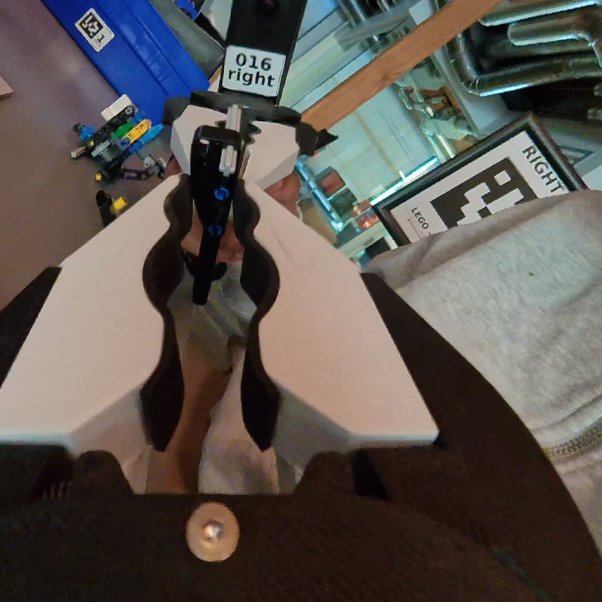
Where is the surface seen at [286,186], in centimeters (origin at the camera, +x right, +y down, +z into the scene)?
(-1.0, -7.2, 27.8)

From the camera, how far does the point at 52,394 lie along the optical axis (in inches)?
2.63

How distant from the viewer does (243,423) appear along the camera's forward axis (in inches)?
10.12

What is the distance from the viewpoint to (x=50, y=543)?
0.050 m

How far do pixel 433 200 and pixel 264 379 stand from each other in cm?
85.2

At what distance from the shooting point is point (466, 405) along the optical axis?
0.254 ft

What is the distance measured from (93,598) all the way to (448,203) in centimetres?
89.0

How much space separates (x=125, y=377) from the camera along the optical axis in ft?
0.232

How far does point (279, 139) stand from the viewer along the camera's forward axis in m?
0.222

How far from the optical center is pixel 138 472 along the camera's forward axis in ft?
0.645

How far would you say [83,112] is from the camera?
0.365m

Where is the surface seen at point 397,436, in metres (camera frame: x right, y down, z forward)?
(0.013, 0.018, 0.072)

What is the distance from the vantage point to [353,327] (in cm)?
8.6

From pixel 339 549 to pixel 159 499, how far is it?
21mm

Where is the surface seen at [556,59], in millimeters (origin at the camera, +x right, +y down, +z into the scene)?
(1748, -1700, 3255)
